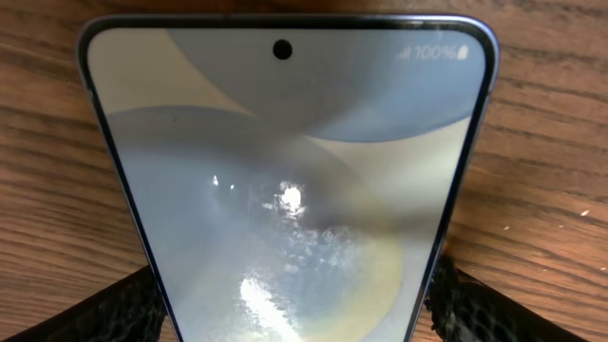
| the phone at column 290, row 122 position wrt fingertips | 0.00 m left, 0.05 m up and 0.01 m back |
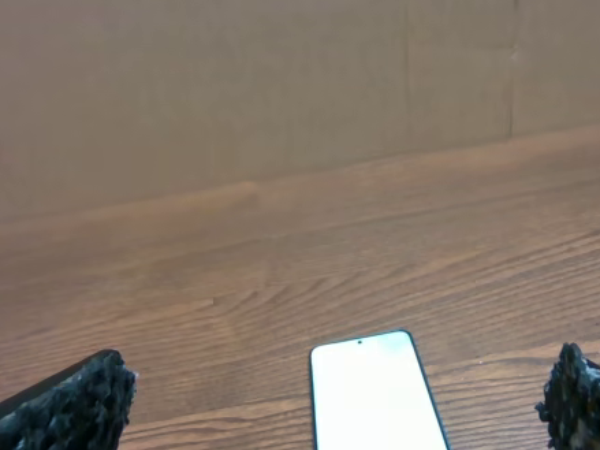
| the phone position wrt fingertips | 0.02 m right, 0.15 m down and 0.12 m forward |
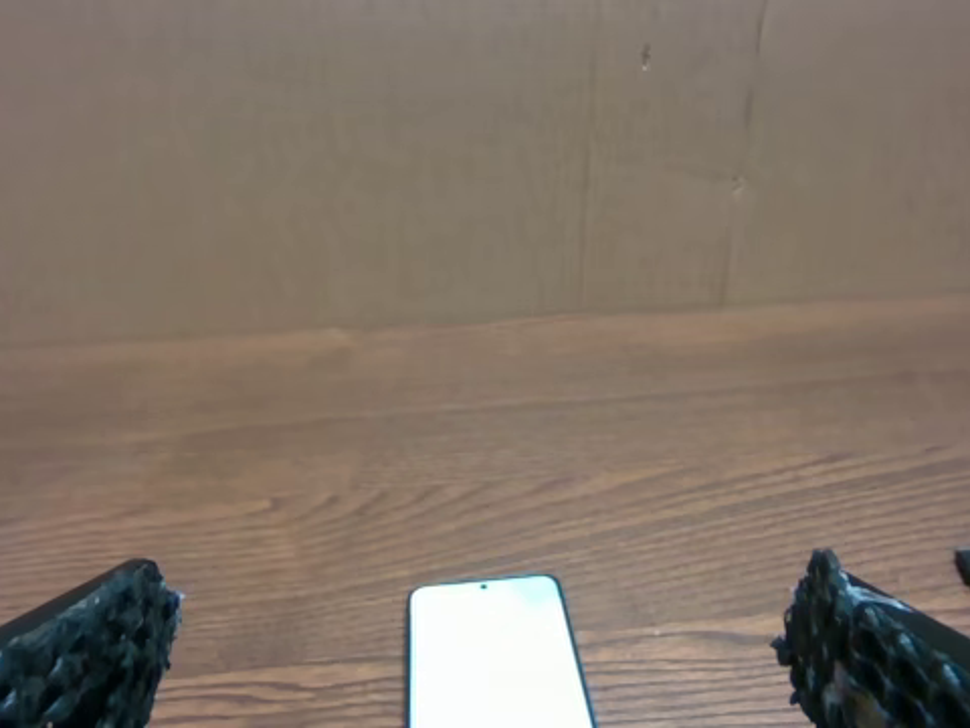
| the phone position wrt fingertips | 0.00 m right, 0.17 m down and 0.13 m forward |
